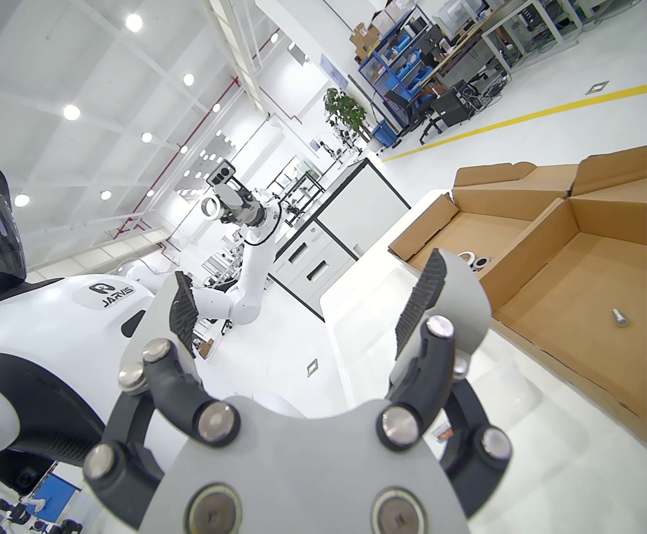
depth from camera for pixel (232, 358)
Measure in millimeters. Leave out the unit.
3654
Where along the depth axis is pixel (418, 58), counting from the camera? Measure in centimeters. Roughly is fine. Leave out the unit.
336
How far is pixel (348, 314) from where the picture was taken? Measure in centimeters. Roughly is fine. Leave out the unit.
72
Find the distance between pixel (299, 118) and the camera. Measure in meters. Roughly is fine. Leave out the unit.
5.62
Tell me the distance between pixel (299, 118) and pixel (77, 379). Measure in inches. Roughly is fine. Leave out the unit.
251
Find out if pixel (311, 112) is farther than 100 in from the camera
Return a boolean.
true
